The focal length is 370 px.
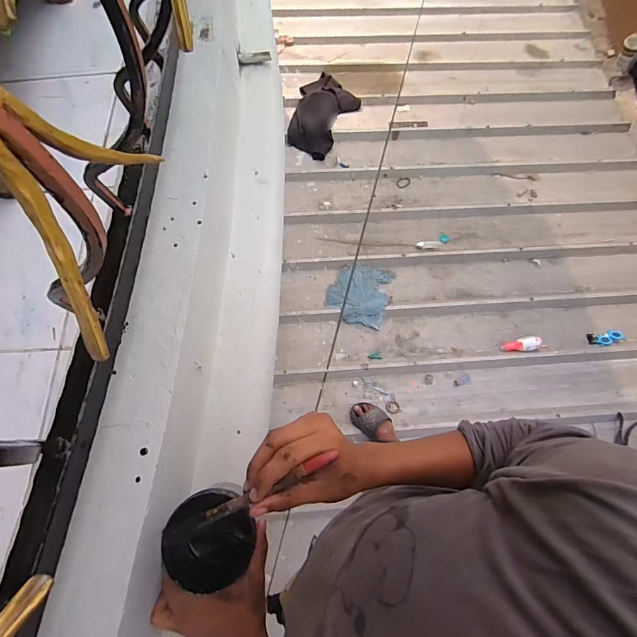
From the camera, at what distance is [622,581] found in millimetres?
164

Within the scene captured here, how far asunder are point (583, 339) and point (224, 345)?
1.665 meters

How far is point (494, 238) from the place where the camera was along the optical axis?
5.572 ft

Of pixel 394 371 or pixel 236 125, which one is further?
pixel 394 371

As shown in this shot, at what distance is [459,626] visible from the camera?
0.192m

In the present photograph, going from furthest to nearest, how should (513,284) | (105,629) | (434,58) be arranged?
(434,58)
(513,284)
(105,629)

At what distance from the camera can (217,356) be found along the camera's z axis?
0.543m

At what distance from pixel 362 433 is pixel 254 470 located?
1152 millimetres

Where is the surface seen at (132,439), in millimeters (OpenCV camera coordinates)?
(-201, 131, 400)

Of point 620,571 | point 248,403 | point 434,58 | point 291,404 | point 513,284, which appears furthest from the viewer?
point 434,58

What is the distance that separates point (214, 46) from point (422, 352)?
1292 mm

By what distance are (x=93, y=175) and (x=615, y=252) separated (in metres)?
2.144

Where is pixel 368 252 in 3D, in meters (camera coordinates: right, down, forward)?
(0.233, -0.310, 1.740)

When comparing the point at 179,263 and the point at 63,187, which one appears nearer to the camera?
the point at 63,187

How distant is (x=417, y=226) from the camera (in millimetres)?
1726

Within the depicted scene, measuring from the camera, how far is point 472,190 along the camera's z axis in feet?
6.112

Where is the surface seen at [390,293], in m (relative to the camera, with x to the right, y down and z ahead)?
(0.318, -0.111, 1.643)

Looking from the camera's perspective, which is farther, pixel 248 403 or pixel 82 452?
pixel 248 403

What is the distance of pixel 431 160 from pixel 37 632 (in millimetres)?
2093

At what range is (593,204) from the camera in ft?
5.714

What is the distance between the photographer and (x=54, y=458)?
13.47 inches

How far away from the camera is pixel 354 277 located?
1.634 meters

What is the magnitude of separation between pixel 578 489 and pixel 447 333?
4.835ft
